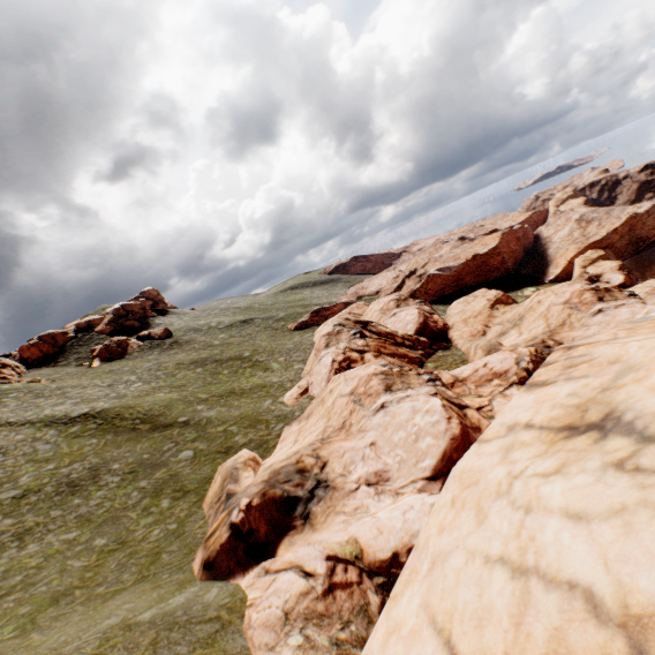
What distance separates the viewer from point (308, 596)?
591 inches

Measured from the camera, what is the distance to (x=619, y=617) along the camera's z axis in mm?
1958

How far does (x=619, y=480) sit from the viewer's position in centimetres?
256

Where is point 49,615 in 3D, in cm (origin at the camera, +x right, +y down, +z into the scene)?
(-1260, 1302, 1774)

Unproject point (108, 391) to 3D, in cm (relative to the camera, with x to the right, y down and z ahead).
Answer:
(-2777, 810, 4838)

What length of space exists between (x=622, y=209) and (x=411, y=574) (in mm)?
89977

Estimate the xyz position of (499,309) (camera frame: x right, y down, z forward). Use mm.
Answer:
(24831, -2577, 52192)

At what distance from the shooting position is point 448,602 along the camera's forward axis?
3.06m

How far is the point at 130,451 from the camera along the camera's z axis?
3279 cm

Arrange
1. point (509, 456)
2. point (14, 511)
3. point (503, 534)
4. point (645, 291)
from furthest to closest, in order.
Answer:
point (645, 291) > point (14, 511) > point (509, 456) > point (503, 534)

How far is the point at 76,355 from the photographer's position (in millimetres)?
67427

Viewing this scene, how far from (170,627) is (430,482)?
12.8 m

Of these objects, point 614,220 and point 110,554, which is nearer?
point 110,554

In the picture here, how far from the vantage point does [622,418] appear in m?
3.23

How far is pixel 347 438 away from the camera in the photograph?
2536 cm

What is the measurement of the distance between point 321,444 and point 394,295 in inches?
1485

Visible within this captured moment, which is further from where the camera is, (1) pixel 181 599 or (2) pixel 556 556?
(1) pixel 181 599

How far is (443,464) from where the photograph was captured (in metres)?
19.9

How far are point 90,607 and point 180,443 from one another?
1606 centimetres

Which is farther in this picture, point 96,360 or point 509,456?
point 96,360

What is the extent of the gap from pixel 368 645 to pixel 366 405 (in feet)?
77.0

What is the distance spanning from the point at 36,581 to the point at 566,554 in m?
27.2

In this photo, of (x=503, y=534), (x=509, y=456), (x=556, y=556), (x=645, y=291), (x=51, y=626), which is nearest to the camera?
(x=556, y=556)
